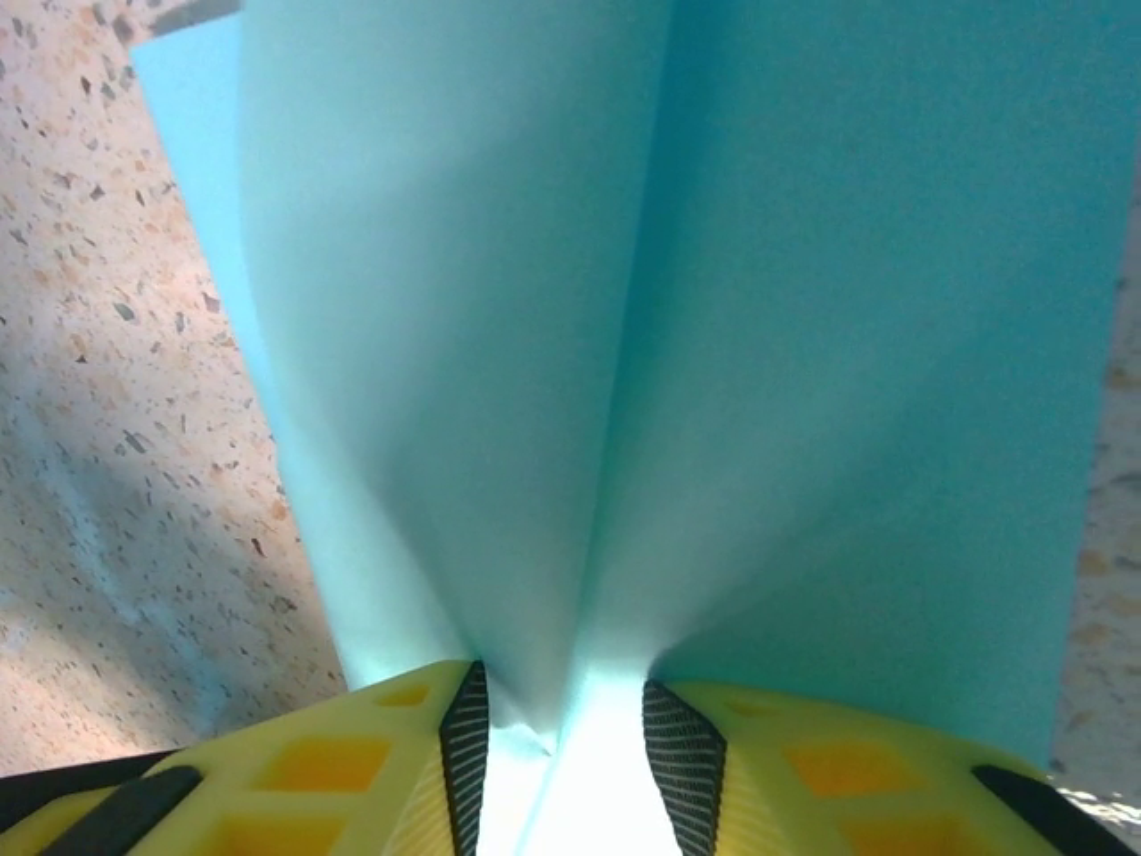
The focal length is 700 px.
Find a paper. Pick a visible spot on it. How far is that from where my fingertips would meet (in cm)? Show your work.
Where the fingertips would meet: at (583, 694), depth: about 9.3 cm
Paper: at (680, 325), depth: about 6.5 cm
Forward = object depth - fingertip depth = 6.5 - 9.3 = -2.8 cm
Right of the fingertips: about 0.9 cm
Down from the fingertips: about -4.5 cm
Total distance = sqrt(forward^2 + right^2 + down^2) = sqrt((-2.8)^2 + 0.9^2 + (-4.5)^2) = 5.4 cm
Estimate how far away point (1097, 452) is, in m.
0.055
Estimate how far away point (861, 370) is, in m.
0.059
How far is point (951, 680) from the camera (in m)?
0.070
